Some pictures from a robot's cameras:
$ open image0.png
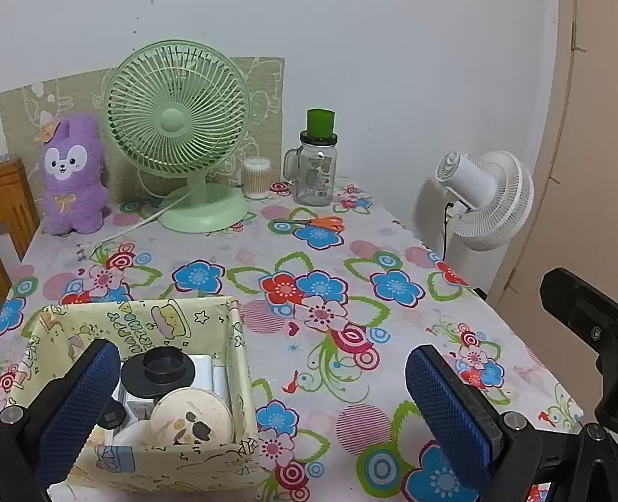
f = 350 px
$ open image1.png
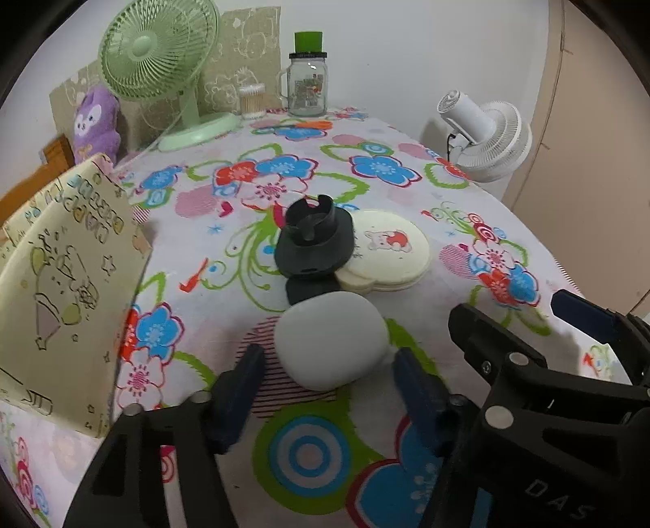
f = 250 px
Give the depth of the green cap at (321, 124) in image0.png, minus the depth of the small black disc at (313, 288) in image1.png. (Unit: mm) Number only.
459
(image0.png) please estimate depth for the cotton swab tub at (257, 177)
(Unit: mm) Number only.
674
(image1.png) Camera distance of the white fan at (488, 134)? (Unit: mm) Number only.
481
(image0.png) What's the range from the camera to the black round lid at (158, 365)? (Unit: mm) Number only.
284
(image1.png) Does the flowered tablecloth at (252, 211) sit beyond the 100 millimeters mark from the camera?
yep
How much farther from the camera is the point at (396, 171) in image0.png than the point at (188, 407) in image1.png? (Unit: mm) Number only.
848
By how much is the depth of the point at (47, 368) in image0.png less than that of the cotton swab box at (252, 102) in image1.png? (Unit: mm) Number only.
158
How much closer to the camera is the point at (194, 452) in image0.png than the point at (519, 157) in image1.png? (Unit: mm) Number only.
254
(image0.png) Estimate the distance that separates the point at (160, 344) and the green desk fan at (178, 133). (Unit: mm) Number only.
288
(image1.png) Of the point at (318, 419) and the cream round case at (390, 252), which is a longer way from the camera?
cream round case at (390, 252)
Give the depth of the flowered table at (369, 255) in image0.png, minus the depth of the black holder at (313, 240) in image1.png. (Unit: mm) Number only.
403
